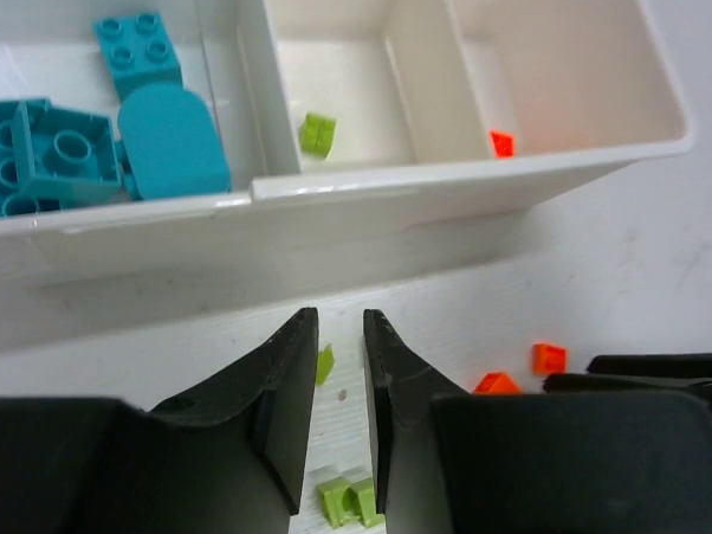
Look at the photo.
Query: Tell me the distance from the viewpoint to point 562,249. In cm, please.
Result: The camera is 28.3 centimeters from point 562,249.
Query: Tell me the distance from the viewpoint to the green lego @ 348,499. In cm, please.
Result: The camera is 20.3 centimeters from the green lego @ 348,499.
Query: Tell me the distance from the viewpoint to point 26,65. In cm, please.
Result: The camera is 22.0 centimeters from point 26,65.
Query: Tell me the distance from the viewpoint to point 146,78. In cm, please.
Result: The camera is 21.9 centimeters from point 146,78.
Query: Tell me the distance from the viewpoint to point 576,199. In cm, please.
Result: The camera is 29.6 centimeters from point 576,199.
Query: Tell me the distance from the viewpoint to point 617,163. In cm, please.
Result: The camera is 19.6 centimeters from point 617,163.
